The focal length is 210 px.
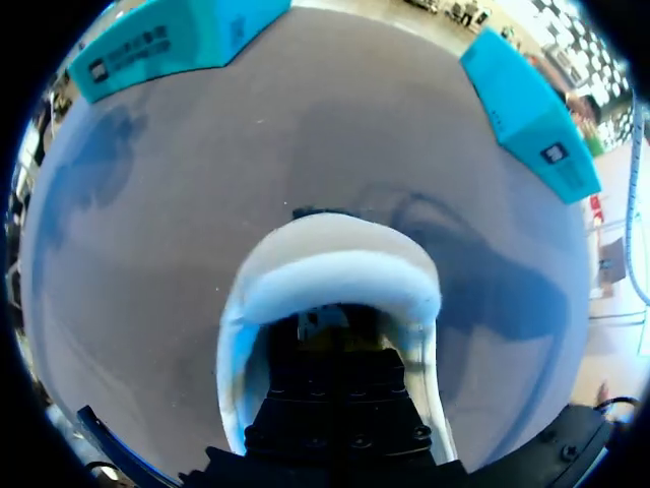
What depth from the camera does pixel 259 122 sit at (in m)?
0.160

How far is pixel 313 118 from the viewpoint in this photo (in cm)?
17.2

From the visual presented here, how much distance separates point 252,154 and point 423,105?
0.214 metres

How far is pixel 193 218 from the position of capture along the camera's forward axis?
0.137 meters

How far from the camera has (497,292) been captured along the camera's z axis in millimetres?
188

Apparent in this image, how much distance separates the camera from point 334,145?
171mm

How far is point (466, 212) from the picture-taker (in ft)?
0.634

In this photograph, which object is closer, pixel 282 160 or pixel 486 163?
pixel 282 160

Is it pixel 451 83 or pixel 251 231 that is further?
pixel 451 83

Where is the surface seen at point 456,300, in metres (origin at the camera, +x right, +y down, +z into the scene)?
(0.109, 0.047, 0.174)

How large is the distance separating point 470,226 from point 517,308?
5.28 inches

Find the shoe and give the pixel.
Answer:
(335, 268)

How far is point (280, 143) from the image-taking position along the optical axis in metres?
0.161

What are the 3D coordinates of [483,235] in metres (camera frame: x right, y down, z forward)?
(0.158, -0.016, 0.195)

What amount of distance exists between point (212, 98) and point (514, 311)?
0.426 meters

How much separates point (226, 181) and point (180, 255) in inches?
2.71

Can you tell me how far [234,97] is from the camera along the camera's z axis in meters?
0.159
